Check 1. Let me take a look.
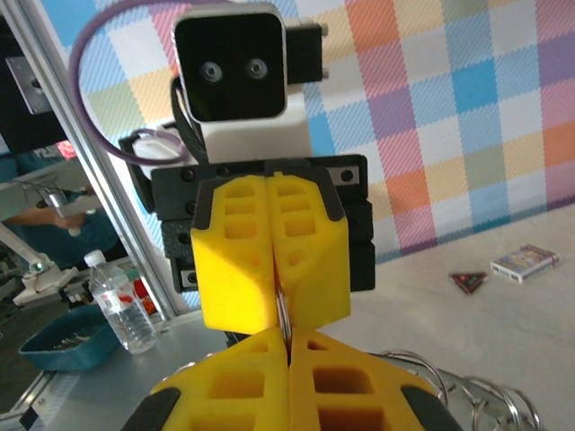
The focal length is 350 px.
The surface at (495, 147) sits seventy-five centimetres from the camera.
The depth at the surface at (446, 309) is fifty-eight centimetres.
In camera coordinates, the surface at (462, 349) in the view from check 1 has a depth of fifty centimetres.
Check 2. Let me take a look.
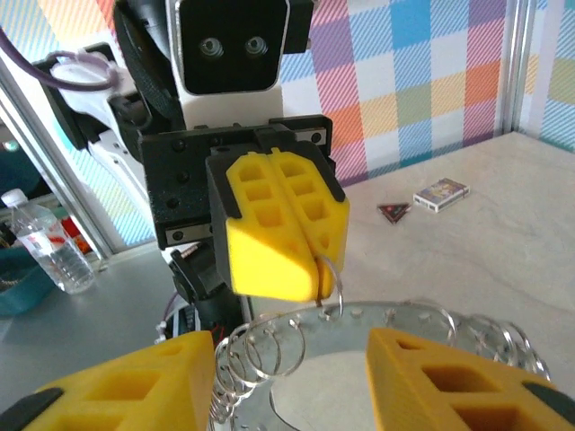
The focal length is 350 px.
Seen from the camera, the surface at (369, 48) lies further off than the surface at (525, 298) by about twenty-six centimetres.
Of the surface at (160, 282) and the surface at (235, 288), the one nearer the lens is the surface at (235, 288).
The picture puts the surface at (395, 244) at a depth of sixty-two centimetres.
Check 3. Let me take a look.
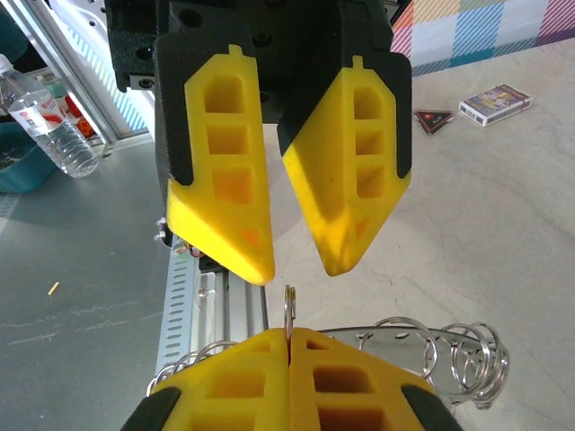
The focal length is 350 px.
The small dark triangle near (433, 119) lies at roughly fifty-eight centimetres from the camera.
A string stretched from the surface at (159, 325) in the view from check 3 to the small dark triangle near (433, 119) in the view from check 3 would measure fifty-two centimetres.
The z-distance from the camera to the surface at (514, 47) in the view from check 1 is sixty-nine centimetres.
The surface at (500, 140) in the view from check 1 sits seventy-five centimetres from the camera.
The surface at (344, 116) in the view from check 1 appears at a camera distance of seventy-one centimetres.
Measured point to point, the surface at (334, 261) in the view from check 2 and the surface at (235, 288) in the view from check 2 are four centimetres apart.
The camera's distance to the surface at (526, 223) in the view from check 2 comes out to fifty-eight centimetres.
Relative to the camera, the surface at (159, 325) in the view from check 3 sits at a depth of forty-four centimetres.
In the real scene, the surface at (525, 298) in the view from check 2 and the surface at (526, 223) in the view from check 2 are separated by seventeen centimetres, point to point.
